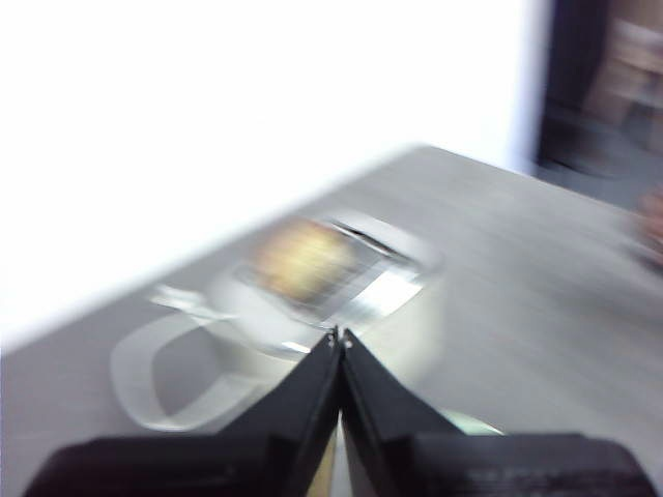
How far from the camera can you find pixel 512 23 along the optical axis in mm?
1451

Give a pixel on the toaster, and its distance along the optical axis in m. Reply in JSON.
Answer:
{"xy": [312, 281], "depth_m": 0.550}

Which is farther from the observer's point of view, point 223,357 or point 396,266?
point 223,357

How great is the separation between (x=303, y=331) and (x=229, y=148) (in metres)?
0.521

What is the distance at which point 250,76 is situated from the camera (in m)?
0.859

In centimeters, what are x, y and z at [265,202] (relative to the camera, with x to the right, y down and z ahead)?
(-15.8, -10.1, 101.3)

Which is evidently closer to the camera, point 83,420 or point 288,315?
point 288,315

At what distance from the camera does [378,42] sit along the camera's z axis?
106.7 centimetres

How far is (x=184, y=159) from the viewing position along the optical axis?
833mm

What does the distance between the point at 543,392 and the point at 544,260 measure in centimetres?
28.6

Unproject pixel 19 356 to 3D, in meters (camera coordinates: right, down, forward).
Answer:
(-0.492, 0.166, 0.726)

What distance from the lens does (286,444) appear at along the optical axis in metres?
0.066

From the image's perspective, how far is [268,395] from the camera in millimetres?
92

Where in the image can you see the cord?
[134,372]

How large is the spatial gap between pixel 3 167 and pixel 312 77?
56.9 cm

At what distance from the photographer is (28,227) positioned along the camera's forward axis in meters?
0.696

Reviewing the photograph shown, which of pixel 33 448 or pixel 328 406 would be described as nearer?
pixel 328 406

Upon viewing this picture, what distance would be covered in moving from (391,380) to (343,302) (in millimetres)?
416

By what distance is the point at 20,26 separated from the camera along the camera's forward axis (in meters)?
0.592
